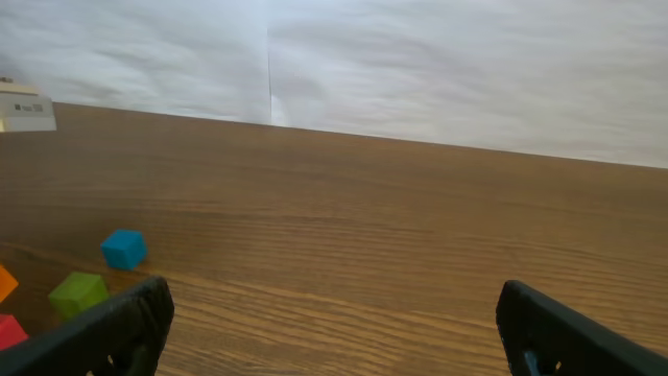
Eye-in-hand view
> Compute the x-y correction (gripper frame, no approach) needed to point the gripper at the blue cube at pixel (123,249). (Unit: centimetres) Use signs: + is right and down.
(-20.0, 12.6)
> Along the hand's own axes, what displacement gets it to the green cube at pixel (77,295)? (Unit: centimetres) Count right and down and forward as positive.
(-20.5, 12.6, 12.1)
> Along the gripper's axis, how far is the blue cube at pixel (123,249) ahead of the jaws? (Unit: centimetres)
17.9
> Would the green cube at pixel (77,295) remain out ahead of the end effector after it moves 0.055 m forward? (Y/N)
Y
